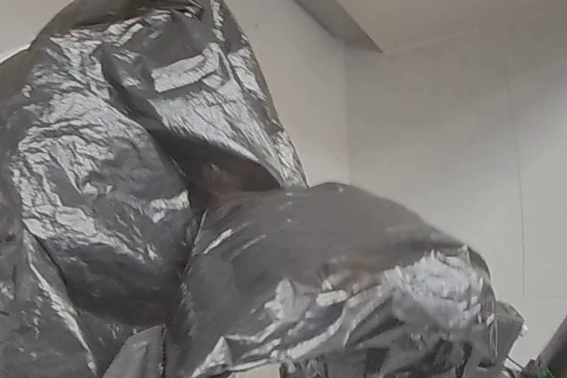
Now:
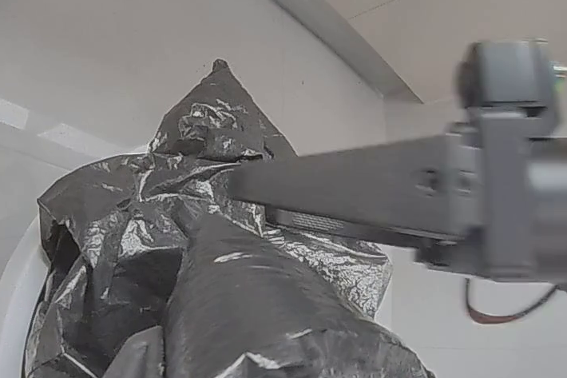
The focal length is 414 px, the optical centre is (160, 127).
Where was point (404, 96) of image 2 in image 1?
[364, 45]
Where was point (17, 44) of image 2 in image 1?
out of view
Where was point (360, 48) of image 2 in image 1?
out of view
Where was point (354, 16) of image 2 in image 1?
out of view
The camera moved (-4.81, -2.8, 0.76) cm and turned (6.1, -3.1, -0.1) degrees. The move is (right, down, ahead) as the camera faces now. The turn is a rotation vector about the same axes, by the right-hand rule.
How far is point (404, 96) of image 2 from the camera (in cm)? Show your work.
In image 1: (364, 45)
Lens distortion: too large to triangulate
Estimated depth ≈ 100.6 cm
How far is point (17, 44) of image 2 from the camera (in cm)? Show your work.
In image 1: out of view, so can't triangulate
Estimated depth ≈ 43.4 cm
